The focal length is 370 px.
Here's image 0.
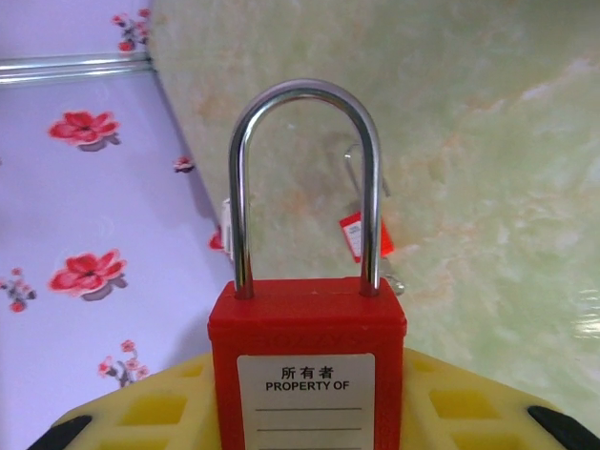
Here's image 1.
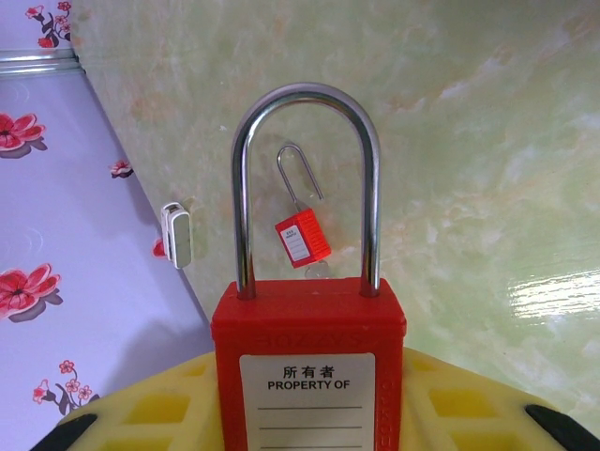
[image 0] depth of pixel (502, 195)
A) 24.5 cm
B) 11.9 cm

A

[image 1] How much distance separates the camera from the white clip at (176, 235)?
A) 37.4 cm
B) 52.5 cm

B

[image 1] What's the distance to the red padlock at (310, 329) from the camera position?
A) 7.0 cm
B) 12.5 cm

A

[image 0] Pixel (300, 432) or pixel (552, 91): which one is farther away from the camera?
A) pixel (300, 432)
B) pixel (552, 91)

B

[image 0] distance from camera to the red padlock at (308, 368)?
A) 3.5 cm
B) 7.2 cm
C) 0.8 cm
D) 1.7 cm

B

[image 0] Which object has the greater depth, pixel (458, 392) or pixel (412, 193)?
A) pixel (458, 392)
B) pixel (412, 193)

B

